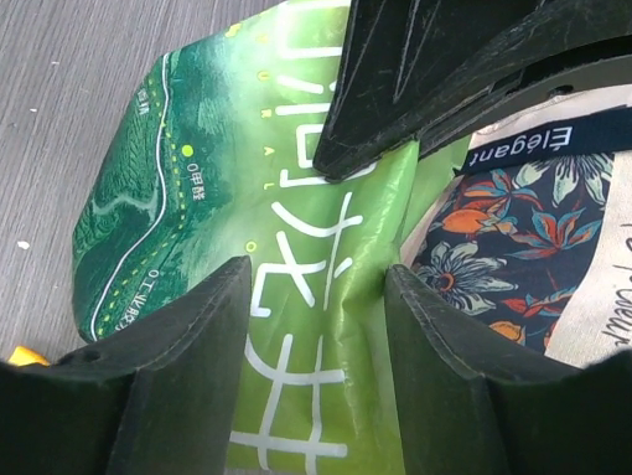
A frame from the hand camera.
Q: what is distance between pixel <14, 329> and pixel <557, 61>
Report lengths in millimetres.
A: In the real scene, pixel <14, 329> and pixel <557, 61> are separated by 277 mm, point to point.
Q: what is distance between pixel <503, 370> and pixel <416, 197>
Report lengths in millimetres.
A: In the real scene, pixel <503, 370> and pixel <416, 197> are separated by 128 mm, point to point.
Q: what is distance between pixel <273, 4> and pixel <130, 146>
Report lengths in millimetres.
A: In the real scene, pixel <273, 4> and pixel <130, 146> are separated by 246 mm, point to point.
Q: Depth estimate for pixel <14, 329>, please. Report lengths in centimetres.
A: Relative to the camera, pixel <14, 329> sits at a depth of 25.7 cm.
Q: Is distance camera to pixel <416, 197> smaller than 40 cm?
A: Yep
